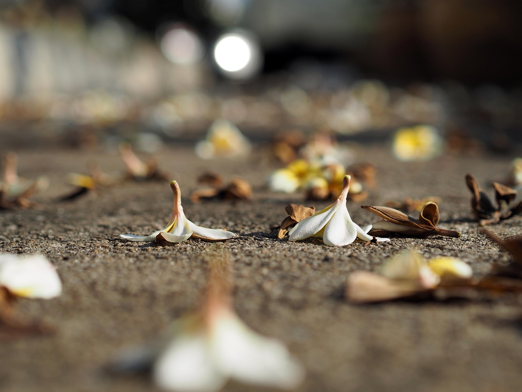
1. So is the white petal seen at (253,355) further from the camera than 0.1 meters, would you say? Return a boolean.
True
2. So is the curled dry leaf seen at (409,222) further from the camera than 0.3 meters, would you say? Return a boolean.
True
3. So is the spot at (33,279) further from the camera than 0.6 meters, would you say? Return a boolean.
False
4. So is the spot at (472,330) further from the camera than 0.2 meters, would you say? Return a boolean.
True
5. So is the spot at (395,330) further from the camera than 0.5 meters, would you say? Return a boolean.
False
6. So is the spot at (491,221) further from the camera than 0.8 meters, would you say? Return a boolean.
False
